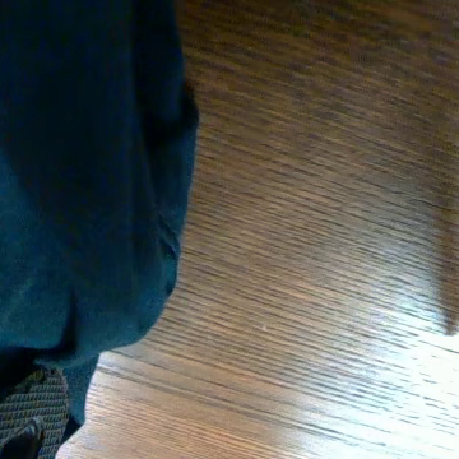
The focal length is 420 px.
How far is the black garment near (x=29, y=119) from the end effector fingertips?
71 mm from the fingertips.
